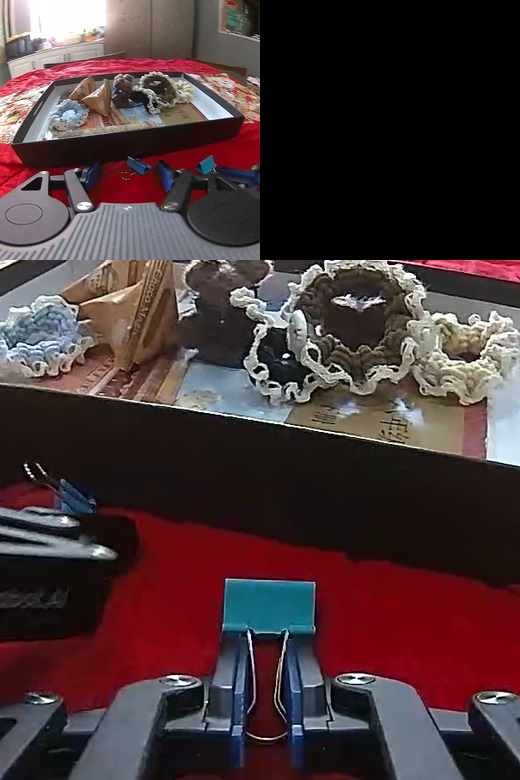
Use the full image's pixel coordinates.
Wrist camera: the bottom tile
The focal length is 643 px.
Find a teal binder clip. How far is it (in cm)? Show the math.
Position in the image: (268, 605)
Edges: (222, 607), (315, 611)
Apparent size = √((315 - 222)² + (611 - 607)²) = 93 px
Actual size ≈ 2.5 cm
Distance from the camera = focal length · actual size / apparent size = 643 · 2.5 / 93 = 17.3 cm
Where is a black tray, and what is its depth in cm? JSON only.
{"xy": [187, 480], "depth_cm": 20.8}
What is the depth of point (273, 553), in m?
0.205
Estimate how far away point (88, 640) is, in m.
0.173
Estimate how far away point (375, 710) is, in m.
0.087
